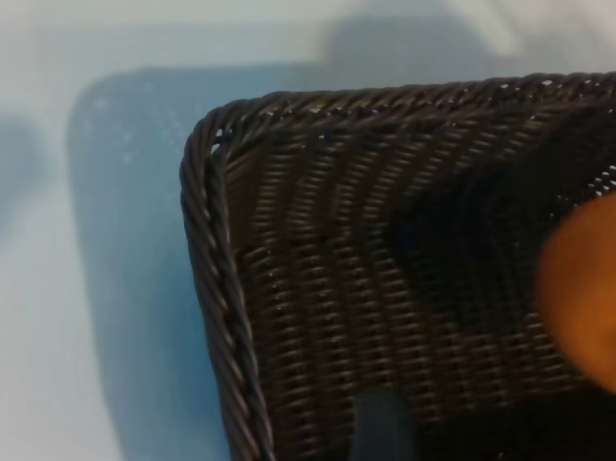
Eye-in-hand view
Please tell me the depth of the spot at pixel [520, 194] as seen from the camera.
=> approximately 32.0 centimeters
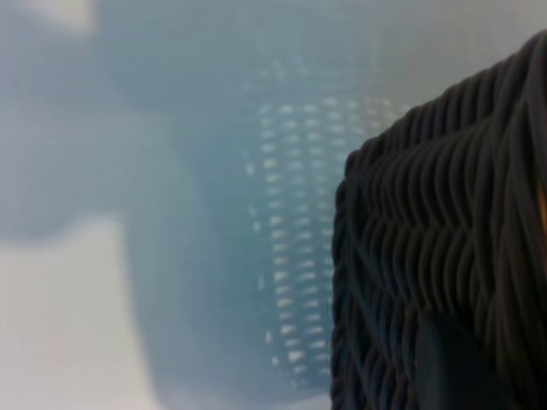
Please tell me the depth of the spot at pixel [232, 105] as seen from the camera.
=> approximately 13.5 centimeters
